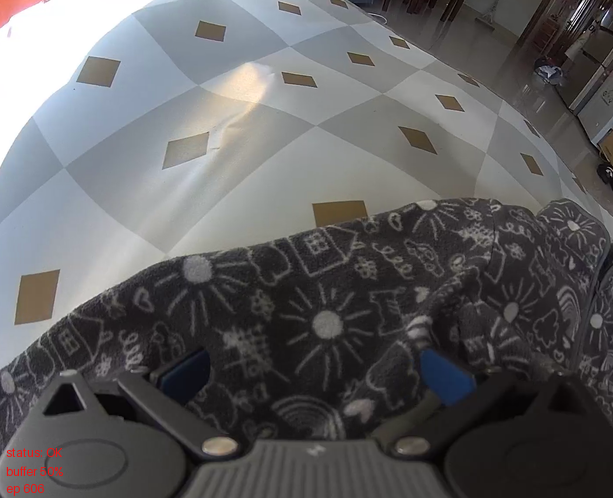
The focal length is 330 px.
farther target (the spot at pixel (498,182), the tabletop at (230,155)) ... The spot at pixel (498,182).
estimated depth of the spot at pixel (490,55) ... 2051 mm.
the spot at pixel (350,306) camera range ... 179 mm.
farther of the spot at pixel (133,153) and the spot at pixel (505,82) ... The spot at pixel (505,82).
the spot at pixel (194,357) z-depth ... 117 mm.
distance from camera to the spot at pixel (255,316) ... 166 mm.
